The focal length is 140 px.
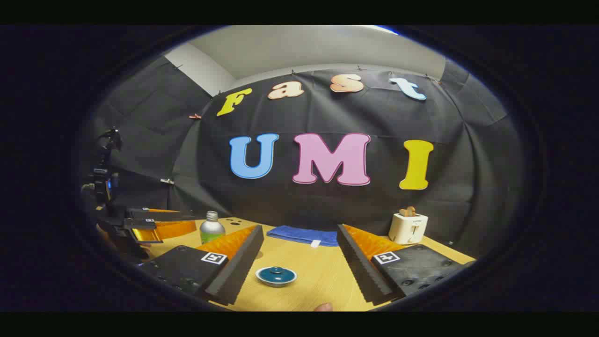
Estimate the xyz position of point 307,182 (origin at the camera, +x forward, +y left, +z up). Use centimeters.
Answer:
(68.2, -3.5, -1.6)

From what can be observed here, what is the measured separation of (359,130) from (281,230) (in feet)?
2.245

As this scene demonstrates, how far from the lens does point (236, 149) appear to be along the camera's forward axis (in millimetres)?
786

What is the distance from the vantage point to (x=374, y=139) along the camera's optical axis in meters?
0.563

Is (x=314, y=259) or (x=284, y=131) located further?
(x=284, y=131)

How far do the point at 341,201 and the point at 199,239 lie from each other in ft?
2.176

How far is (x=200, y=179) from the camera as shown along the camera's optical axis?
33.90 inches

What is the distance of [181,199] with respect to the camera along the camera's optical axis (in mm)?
701

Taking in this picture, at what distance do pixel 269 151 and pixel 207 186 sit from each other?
585 millimetres

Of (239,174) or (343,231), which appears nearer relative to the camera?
(343,231)

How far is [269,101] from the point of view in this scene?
2.324ft

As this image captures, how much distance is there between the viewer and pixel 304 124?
659 mm

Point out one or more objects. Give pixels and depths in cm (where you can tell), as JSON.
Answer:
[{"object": "bottle", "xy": [212, 227], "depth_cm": 25.8}, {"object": "toaster", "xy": [408, 227], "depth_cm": 39.0}, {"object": "cloth", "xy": [304, 235], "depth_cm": 64.7}, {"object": "teacup lid", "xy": [276, 275]}]

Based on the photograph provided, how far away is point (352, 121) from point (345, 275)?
2.309 ft

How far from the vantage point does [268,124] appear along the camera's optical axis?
2.355ft

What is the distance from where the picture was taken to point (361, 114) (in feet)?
1.873

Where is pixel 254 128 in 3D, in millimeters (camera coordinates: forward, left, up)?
(745, 265, 342)

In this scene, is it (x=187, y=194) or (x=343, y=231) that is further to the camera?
(x=187, y=194)
